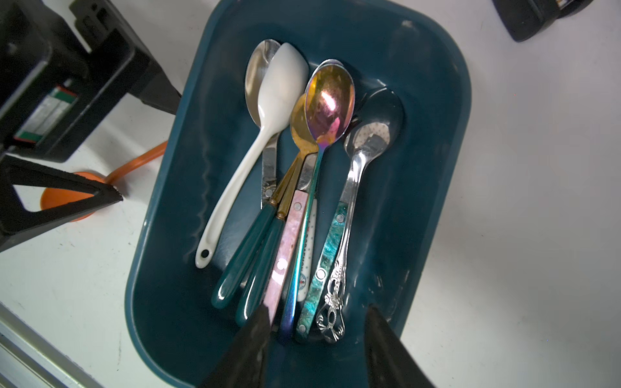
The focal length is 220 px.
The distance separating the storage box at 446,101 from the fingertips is 14.4 centimeters.
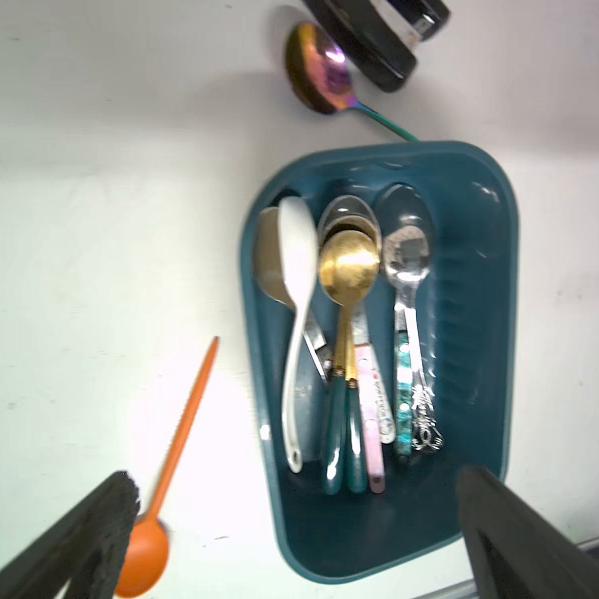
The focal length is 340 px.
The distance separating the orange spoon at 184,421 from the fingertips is 16.3 centimeters.
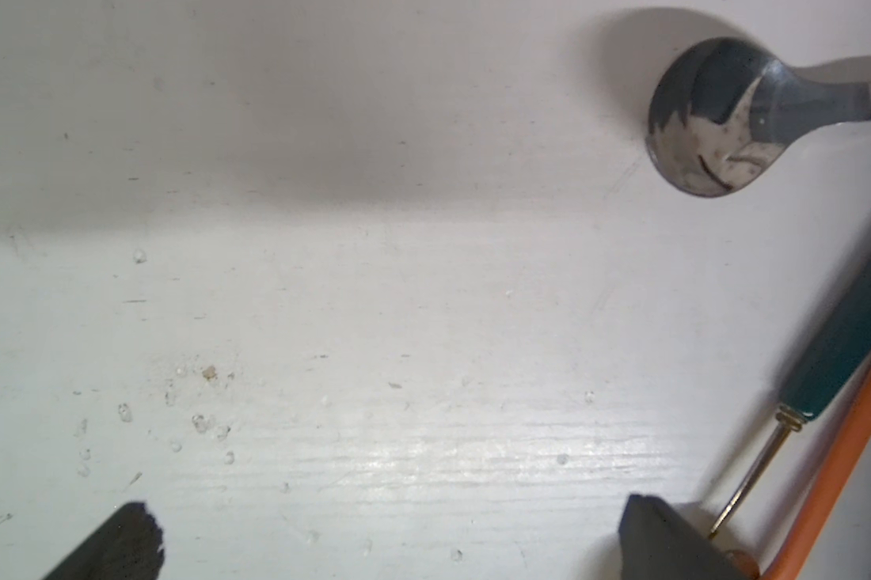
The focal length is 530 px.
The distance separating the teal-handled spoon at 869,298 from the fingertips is 16.3 centimeters.
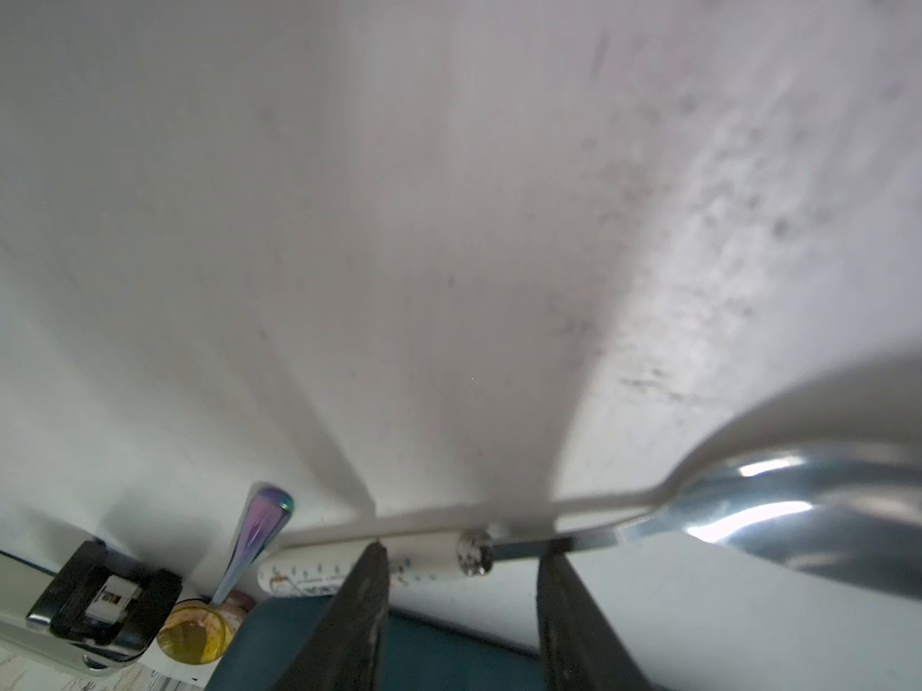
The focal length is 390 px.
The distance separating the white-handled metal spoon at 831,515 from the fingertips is 7.3 centimeters.
